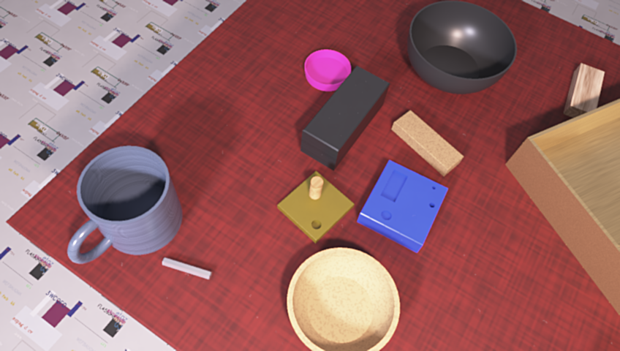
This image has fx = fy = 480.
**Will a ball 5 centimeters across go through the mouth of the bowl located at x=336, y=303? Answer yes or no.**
Yes.

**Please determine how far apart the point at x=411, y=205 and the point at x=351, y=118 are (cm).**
12 centimeters.

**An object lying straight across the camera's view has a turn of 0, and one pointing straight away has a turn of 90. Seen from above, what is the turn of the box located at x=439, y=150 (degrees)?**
49°.

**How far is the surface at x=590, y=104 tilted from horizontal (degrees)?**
0°.

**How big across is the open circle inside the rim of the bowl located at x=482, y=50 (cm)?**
13 centimeters.

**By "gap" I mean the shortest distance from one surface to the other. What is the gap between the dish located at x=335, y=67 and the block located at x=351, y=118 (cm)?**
1 centimeter.

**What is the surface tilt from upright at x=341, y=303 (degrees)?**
90°.

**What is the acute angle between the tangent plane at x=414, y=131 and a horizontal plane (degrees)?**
1°.

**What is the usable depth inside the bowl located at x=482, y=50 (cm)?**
5 centimeters.

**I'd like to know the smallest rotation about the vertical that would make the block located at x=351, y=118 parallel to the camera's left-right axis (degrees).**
57°.

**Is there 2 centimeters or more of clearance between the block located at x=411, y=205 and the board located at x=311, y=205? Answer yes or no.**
No.

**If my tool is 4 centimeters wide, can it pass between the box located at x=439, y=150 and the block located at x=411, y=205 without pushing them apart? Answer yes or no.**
No.

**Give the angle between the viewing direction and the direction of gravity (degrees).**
30°.

